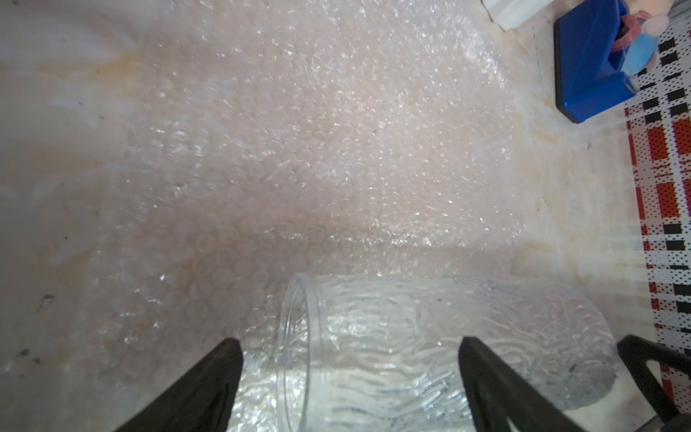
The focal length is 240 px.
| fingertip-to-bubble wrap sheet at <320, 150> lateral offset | Left 1.9 centimetres. |
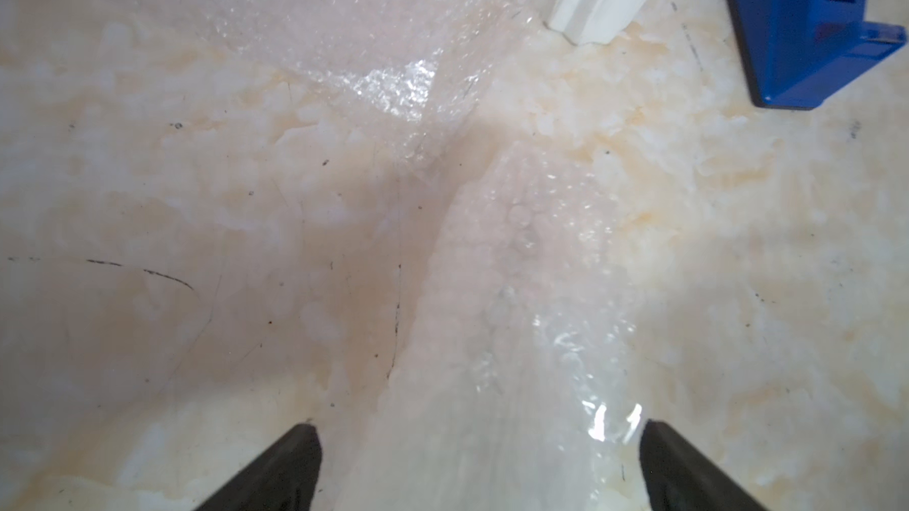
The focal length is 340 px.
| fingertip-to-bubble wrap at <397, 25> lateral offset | Left 4.9 centimetres. |
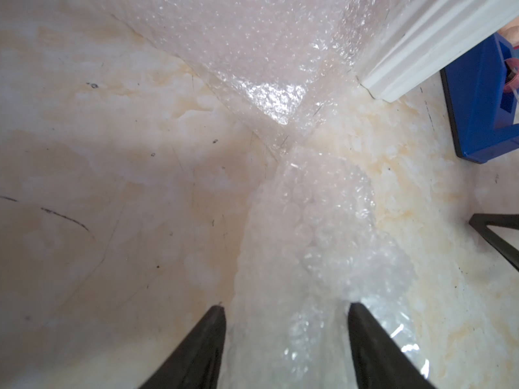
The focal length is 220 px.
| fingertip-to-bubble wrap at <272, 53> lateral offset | Left 0.9 centimetres. |
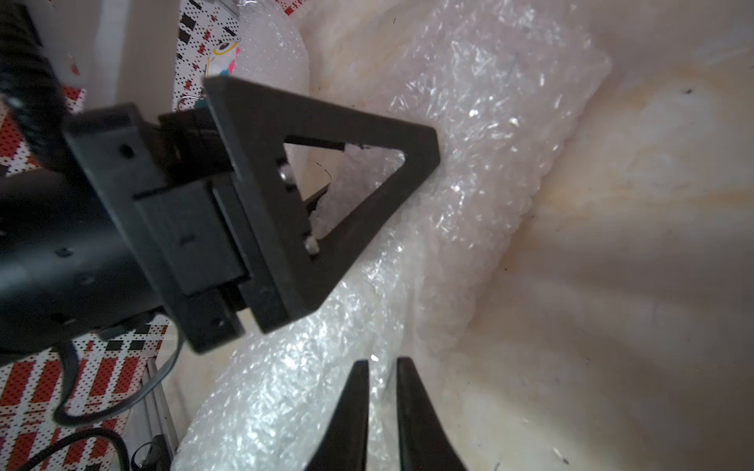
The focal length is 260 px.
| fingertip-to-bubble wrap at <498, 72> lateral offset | Right 4.7 centimetres. |
